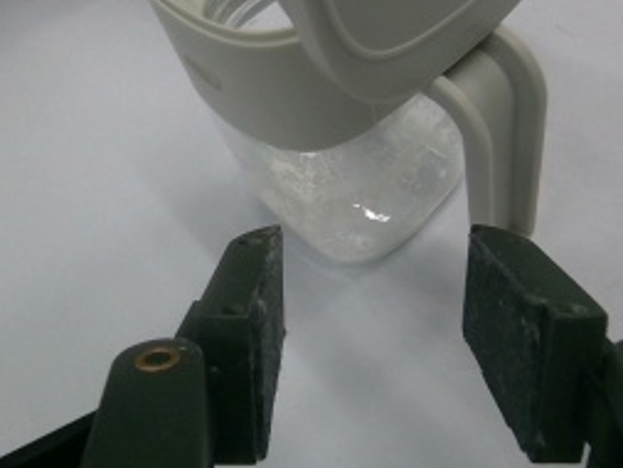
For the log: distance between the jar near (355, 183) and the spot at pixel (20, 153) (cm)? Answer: 17.7 cm
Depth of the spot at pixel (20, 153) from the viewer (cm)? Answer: 27.4 cm
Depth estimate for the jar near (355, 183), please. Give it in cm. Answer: 20.8 cm
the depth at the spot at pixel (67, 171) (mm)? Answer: 260 mm
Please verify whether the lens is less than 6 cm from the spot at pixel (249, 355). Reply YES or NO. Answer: NO
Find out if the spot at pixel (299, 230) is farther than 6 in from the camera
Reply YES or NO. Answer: YES
